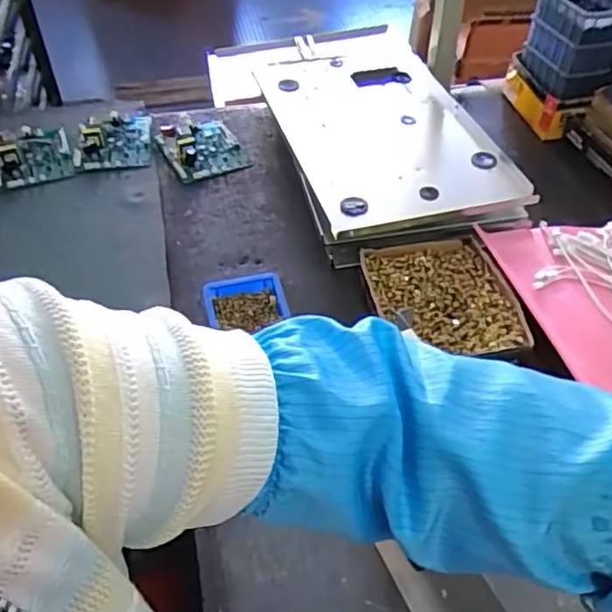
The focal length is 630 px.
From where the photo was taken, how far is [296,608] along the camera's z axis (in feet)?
1.996

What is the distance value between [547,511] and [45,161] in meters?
1.140

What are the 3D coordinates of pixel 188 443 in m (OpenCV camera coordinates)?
(-0.047, 0.055, 0.250)

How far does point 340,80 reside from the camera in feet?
3.878

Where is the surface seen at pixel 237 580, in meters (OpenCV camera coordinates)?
(-0.068, 0.273, 0.624)

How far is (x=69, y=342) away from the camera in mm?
232

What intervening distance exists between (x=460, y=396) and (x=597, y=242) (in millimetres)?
659

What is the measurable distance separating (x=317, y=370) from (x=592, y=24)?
979mm

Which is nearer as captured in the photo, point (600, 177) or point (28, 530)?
point (28, 530)

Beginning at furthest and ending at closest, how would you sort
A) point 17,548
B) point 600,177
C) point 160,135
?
point 160,135 → point 600,177 → point 17,548

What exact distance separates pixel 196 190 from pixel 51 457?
91.0 cm

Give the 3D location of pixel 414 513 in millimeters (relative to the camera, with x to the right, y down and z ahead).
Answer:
(53, 102, 307)

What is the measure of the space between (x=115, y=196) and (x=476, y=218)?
604mm

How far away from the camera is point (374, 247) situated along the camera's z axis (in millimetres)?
879

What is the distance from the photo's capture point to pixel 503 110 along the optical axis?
47.98 inches

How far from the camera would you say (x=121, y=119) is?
49.19 inches

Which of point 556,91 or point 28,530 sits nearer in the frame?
point 28,530

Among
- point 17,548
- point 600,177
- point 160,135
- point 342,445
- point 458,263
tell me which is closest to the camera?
point 17,548

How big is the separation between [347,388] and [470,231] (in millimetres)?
674

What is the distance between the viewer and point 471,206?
885 millimetres

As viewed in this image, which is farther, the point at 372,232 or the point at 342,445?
the point at 372,232

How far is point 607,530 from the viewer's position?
0.285m

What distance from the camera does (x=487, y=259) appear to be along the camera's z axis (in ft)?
2.876
